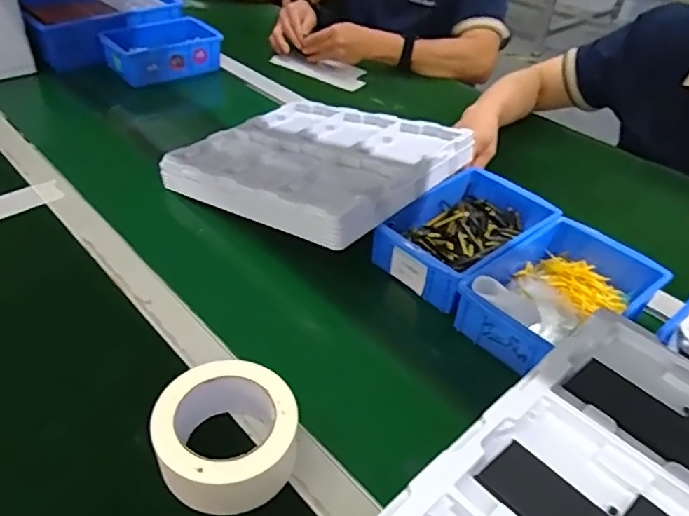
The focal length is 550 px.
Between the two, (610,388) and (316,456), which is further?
(316,456)

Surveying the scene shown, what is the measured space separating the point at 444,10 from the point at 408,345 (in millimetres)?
811

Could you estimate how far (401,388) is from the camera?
24.16 inches

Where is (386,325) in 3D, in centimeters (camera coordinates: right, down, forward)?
(4.8, 8.0, 63.8)

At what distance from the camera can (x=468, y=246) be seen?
0.665m

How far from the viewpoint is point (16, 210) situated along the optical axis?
68.2 cm

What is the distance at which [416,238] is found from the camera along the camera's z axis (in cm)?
67.1

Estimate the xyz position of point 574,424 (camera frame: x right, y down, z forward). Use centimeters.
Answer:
(13.7, 10.1, 33.2)

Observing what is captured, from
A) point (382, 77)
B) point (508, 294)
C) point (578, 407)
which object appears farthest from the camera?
point (382, 77)

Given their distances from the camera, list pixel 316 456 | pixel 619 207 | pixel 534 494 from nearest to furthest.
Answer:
1. pixel 534 494
2. pixel 316 456
3. pixel 619 207

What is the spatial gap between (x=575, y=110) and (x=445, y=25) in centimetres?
34.9

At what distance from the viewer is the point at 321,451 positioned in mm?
455

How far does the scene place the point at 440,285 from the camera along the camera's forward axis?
22.78 inches

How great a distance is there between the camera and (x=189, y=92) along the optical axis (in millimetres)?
1029

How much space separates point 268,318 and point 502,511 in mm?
448

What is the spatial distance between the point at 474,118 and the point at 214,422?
55.2 centimetres

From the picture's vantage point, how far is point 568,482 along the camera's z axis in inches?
12.04

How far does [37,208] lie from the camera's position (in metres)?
0.692

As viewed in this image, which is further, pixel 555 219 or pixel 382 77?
pixel 382 77

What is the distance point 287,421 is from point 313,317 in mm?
267

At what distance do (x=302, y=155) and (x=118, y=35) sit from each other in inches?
21.60

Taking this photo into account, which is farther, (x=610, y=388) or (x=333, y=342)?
(x=333, y=342)

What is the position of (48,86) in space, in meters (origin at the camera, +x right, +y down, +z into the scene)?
(-0.553, -0.317, 1.014)
